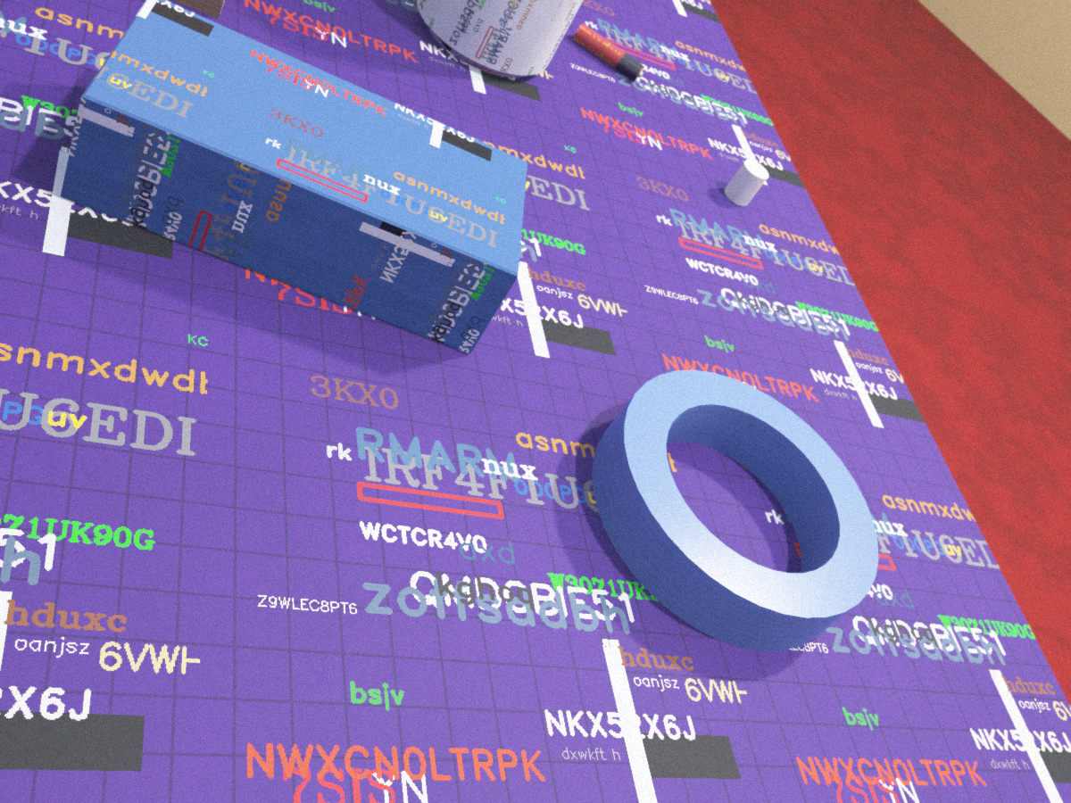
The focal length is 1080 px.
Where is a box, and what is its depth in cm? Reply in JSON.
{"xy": [298, 176], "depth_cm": 36.2}
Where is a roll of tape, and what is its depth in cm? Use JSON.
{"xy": [695, 556], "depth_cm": 35.9}
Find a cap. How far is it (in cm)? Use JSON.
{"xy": [746, 183], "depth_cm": 58.2}
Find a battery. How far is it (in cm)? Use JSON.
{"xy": [609, 53], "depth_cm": 62.4}
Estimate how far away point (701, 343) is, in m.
0.487
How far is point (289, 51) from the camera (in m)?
0.488
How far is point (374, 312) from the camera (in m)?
0.397
